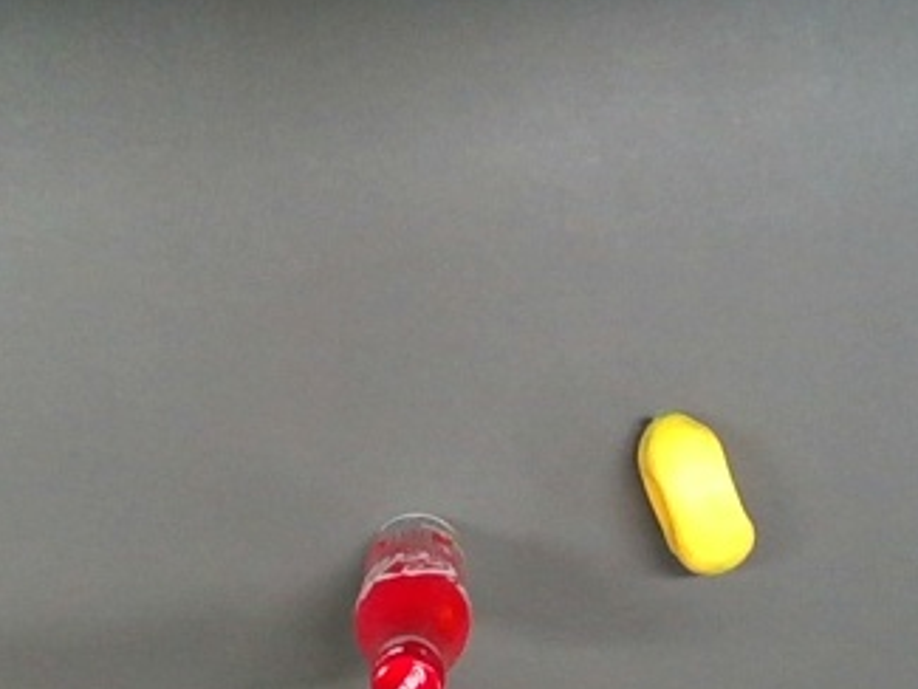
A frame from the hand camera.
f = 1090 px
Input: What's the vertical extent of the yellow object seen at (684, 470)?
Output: around 2.0 inches
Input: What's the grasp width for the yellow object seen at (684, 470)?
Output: around 1.6 inches
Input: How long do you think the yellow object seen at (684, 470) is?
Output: around 3.3 inches
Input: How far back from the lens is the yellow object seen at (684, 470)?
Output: around 21.3 inches
